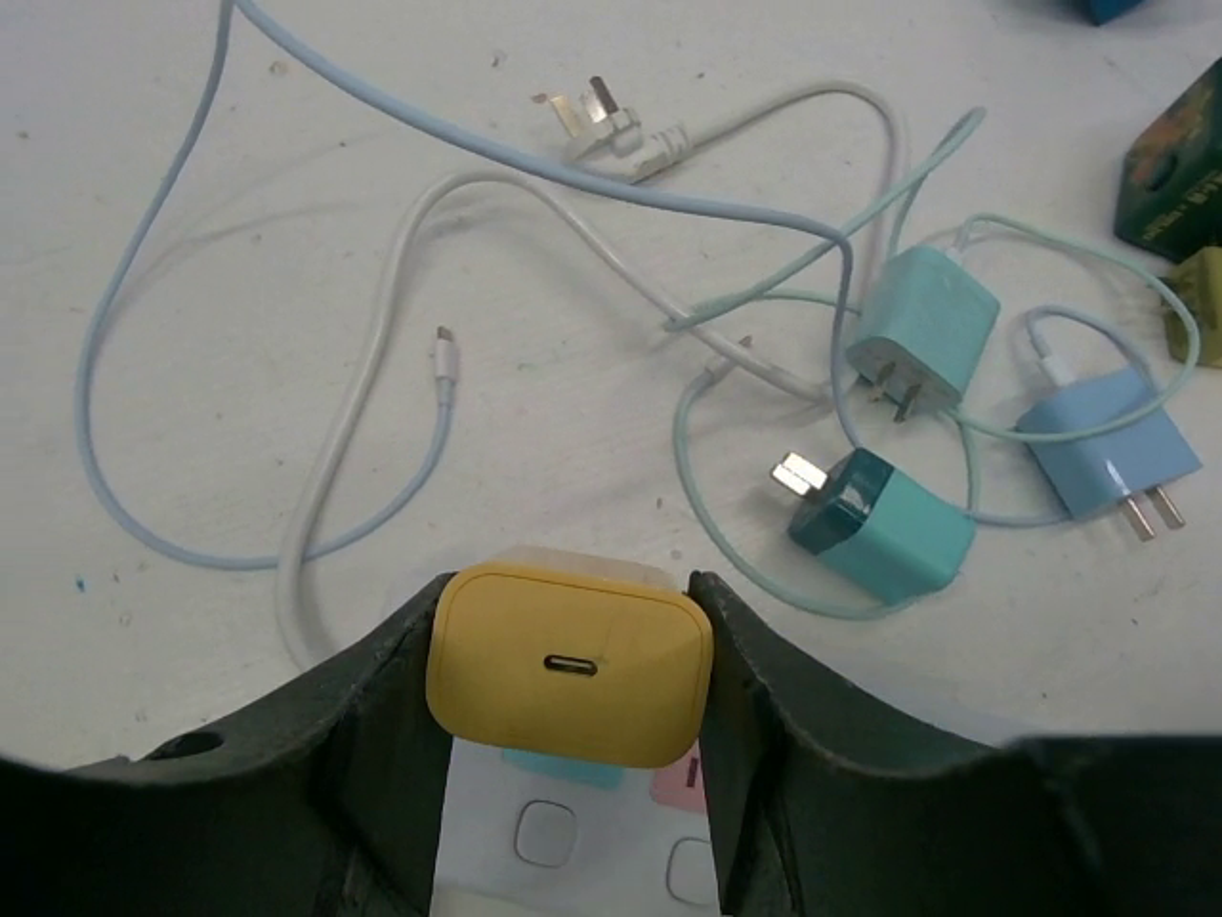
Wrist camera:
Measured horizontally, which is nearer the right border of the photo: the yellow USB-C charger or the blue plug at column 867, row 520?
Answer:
The blue plug
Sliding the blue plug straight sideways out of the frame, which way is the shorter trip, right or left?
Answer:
Right
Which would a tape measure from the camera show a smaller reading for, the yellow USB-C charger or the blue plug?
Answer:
The yellow USB-C charger
